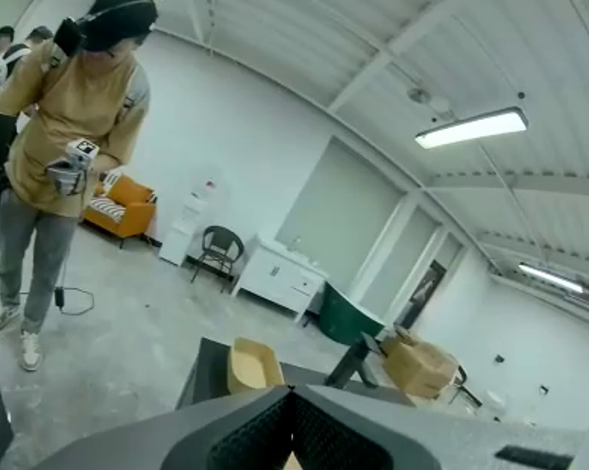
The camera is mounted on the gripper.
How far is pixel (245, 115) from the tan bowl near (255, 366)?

10.4 feet

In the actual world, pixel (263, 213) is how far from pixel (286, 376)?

9.1 feet

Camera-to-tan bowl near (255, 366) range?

1.6 feet

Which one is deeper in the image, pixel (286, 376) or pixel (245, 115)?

pixel (245, 115)

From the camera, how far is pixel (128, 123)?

2.3 feet

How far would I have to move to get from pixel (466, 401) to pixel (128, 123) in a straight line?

18.0 feet

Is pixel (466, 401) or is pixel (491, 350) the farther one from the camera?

pixel (491, 350)

